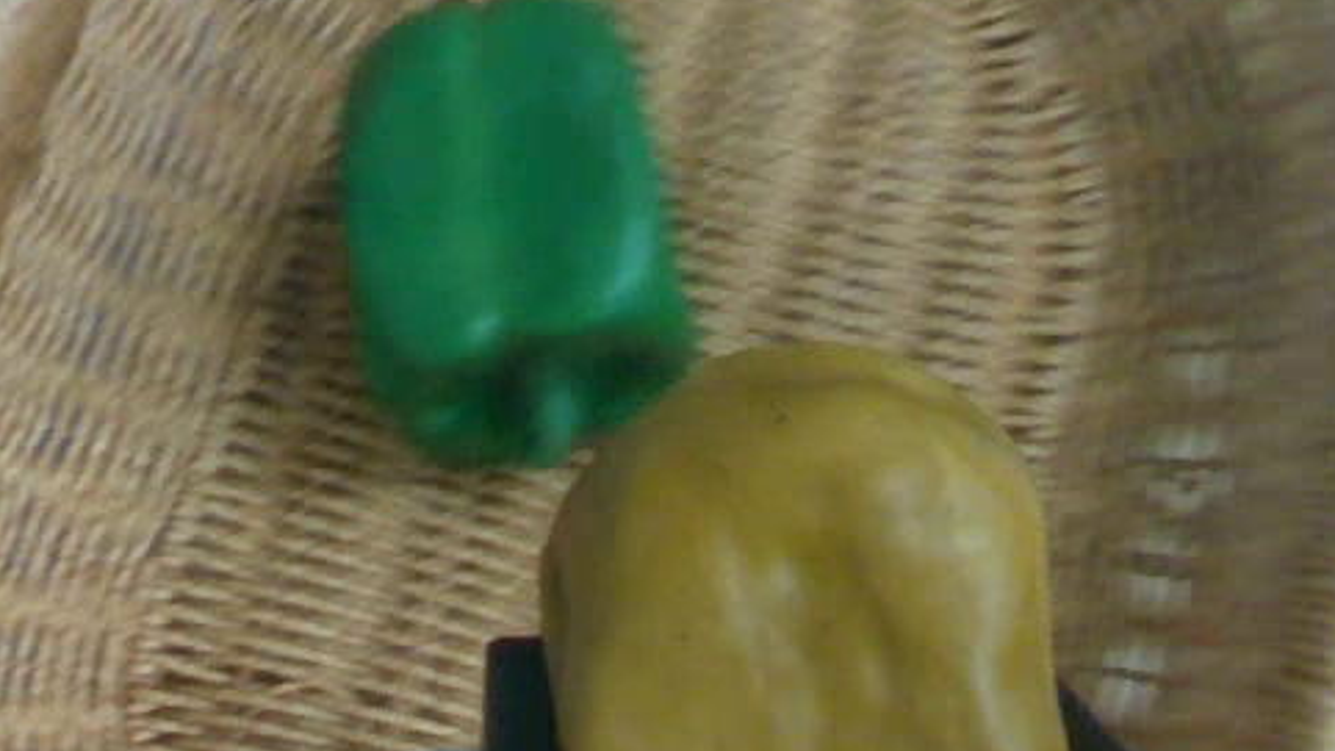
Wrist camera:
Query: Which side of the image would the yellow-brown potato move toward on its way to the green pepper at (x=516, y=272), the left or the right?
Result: Left
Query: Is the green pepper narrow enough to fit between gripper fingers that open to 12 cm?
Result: Yes
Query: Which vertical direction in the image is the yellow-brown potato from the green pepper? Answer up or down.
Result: Down
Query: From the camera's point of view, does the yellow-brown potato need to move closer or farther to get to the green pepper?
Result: Farther
